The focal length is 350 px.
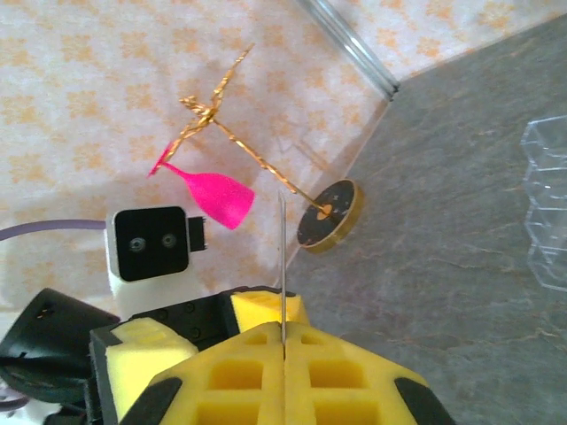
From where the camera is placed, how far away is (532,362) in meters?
0.270

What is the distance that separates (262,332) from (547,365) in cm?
28.6

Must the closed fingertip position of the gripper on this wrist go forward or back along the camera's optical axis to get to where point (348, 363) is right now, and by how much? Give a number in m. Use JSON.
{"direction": "back", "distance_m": 0.023}

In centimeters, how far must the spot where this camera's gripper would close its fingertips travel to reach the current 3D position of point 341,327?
39.4

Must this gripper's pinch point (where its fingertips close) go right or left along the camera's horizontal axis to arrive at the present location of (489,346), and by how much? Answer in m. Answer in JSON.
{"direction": "right", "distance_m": 0.178}

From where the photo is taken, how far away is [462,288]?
356 millimetres

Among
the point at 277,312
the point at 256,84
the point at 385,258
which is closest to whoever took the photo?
the point at 277,312

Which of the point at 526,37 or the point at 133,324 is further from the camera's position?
the point at 526,37

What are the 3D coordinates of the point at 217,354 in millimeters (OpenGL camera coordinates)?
(-15, -31, -73)

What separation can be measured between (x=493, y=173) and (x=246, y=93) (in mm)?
493

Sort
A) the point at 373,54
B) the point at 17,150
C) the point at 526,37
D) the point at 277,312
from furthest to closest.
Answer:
the point at 373,54 > the point at 17,150 > the point at 526,37 > the point at 277,312

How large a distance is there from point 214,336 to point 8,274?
1.819 ft

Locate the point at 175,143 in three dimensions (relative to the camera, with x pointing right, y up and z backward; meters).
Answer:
(-0.175, 0.103, -0.543)

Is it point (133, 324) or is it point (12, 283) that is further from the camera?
point (12, 283)

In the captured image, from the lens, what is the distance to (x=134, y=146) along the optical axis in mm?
641

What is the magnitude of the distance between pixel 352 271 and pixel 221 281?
12.59 inches

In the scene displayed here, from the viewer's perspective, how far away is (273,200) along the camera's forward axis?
76.0cm

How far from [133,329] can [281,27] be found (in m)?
0.739

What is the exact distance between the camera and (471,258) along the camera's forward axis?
1.211 ft

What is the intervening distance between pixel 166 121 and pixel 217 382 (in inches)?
26.06

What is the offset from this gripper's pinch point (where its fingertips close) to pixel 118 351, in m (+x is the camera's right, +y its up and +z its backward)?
(-0.064, -0.018, -0.035)

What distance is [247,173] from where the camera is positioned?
2.403 feet

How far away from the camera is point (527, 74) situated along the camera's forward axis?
475 mm

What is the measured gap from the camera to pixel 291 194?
766 millimetres

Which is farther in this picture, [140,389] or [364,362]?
[140,389]

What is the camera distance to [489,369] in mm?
291

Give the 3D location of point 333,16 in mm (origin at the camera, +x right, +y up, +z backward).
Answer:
(103, 429, -764)
